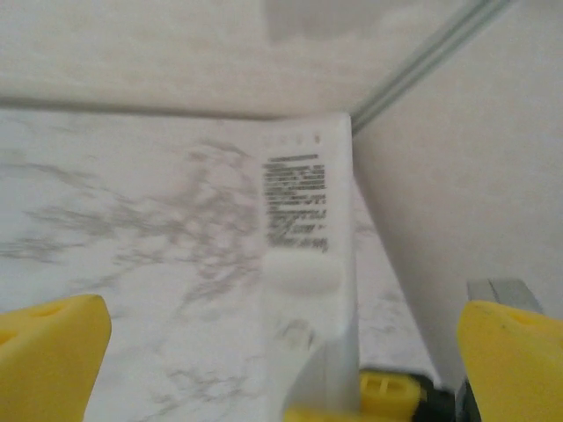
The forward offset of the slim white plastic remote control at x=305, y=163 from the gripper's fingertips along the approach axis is 3.2in.
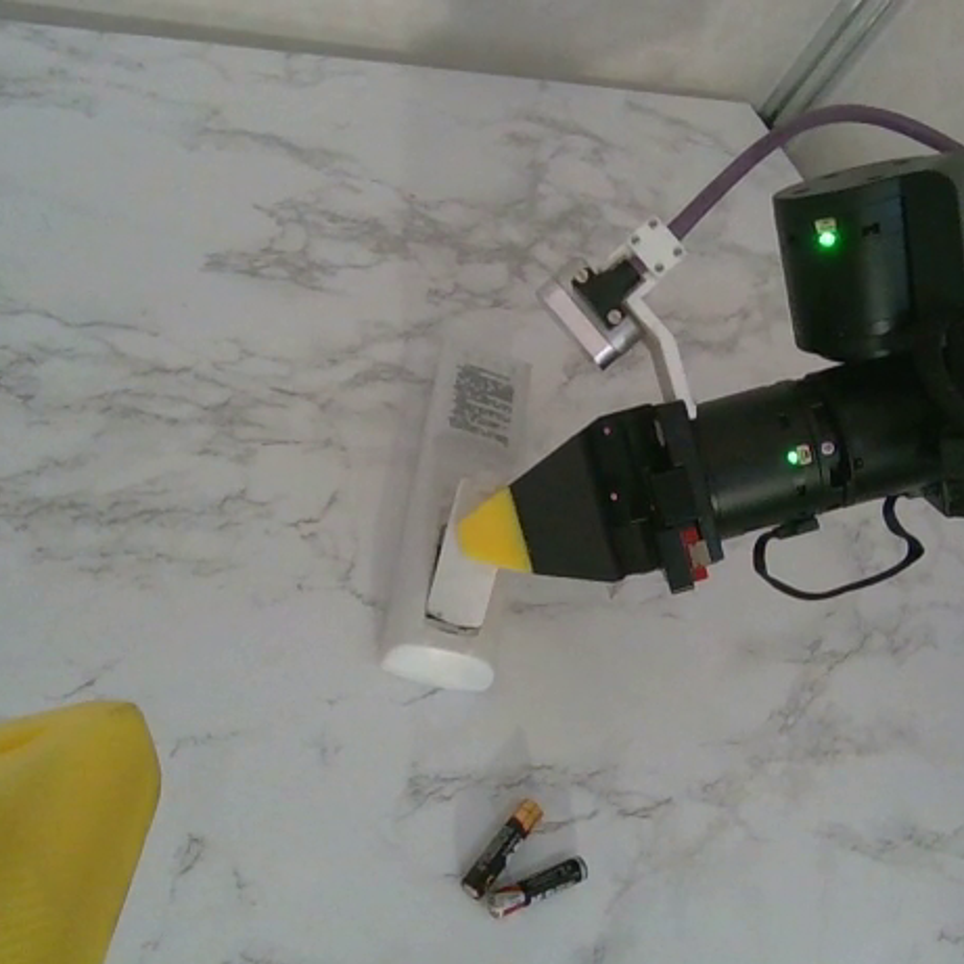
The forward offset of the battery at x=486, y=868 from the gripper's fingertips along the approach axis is 5.4in.
